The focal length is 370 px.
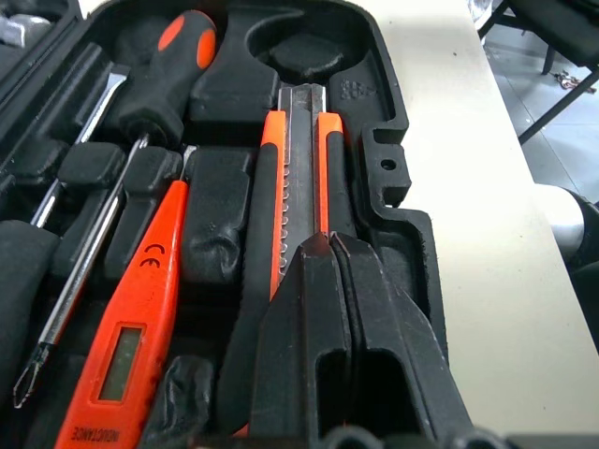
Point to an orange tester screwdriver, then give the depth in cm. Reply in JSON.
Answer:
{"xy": [126, 318], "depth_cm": 8.4}

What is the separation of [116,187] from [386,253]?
8.3 cm

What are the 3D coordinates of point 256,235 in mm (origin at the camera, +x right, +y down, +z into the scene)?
(-12, 2, 102)

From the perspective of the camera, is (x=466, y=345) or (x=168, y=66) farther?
(x=168, y=66)

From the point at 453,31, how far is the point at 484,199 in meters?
0.121

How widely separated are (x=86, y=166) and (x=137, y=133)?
0.023 meters

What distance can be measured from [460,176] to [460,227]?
0.025 m

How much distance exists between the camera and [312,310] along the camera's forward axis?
62 millimetres

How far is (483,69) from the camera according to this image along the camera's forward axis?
0.180 meters

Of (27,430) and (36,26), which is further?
(36,26)

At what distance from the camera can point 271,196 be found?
0.110m

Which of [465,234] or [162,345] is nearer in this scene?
[162,345]

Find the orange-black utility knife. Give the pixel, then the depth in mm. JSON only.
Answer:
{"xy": [299, 167], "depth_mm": 121}

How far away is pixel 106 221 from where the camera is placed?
0.350ft

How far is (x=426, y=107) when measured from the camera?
159 mm

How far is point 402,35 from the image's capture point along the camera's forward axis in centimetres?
19.3

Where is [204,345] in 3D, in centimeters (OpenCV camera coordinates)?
(-2.4, 3.1, 9.4)

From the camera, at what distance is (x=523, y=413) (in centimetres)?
9.0

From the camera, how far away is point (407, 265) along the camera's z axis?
99 millimetres
